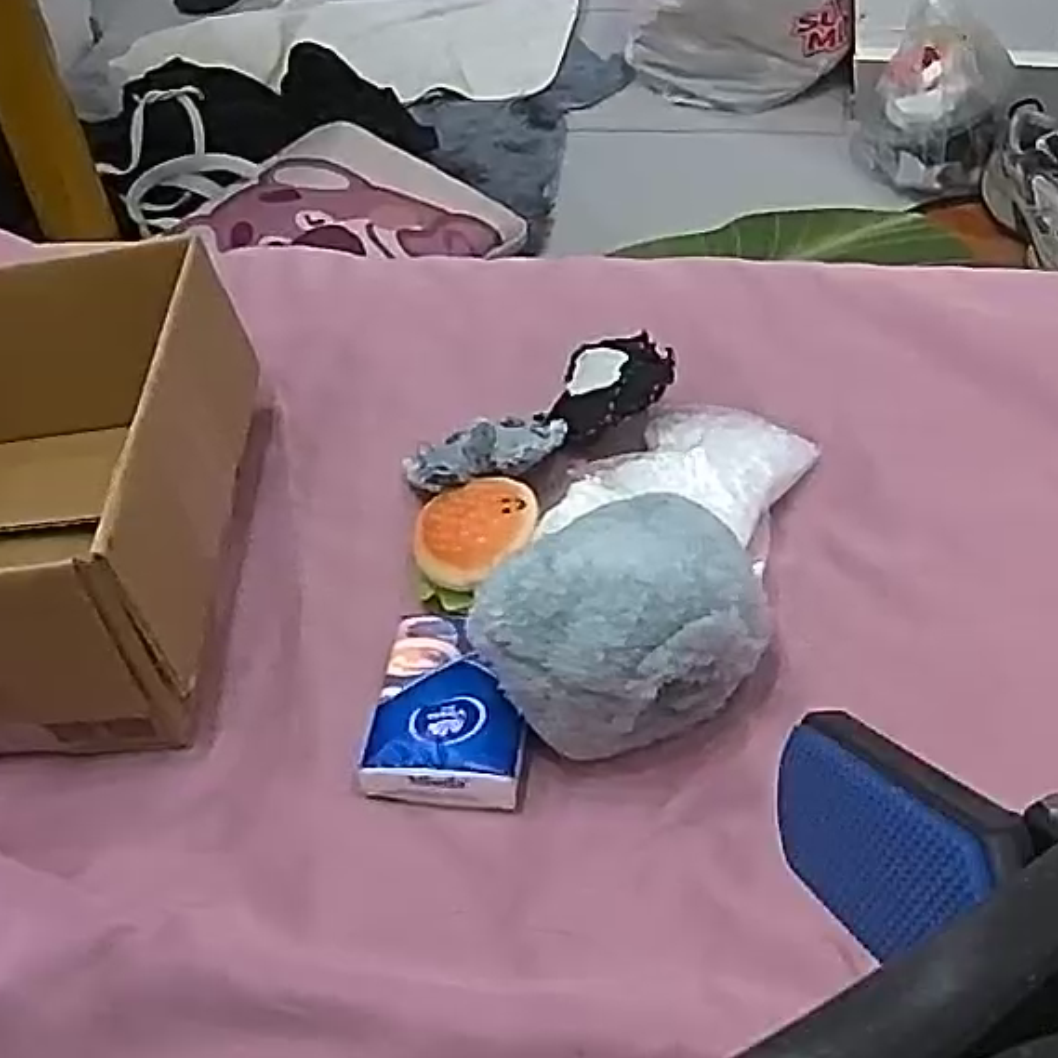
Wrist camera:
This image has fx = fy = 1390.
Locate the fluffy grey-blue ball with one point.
(625, 625)
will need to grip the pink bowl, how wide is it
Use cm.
not found
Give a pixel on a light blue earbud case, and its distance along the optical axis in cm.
light blue earbud case not visible
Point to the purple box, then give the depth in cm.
not in this picture
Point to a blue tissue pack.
(439, 731)
